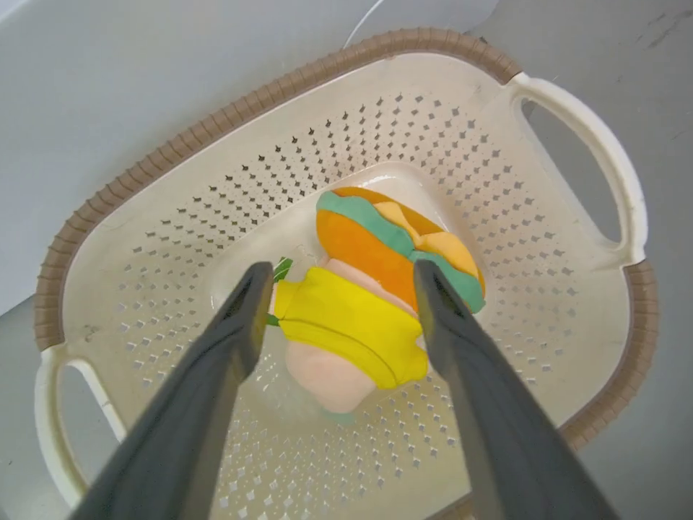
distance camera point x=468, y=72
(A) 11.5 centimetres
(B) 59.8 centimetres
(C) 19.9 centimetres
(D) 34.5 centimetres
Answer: (C) 19.9 centimetres
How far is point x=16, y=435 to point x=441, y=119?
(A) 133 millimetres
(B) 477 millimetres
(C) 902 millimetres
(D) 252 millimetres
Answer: (B) 477 millimetres
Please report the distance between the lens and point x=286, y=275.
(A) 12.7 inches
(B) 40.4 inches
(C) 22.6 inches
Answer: (A) 12.7 inches
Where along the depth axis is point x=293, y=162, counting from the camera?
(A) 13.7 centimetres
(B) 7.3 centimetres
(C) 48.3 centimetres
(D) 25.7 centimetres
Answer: (D) 25.7 centimetres
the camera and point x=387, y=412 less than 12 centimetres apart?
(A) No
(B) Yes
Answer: (A) No
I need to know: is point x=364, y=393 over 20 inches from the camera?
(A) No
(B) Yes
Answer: (A) No
